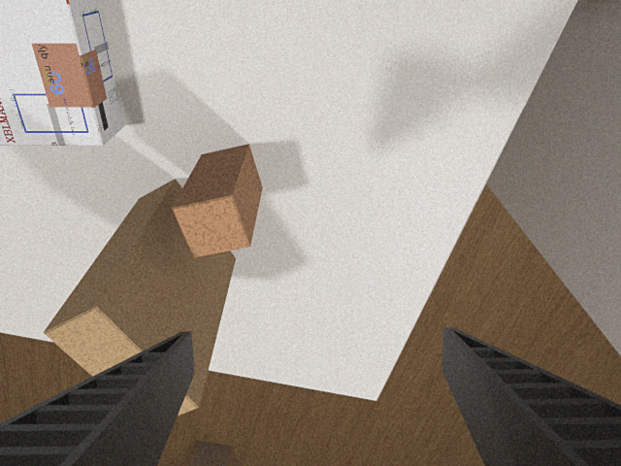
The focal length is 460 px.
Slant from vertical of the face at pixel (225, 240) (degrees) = 90
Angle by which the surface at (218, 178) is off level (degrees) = 90
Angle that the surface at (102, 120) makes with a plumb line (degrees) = 1
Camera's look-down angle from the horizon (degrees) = 59
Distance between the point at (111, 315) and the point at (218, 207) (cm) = 6.8
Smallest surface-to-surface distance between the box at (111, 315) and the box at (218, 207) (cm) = 1.6
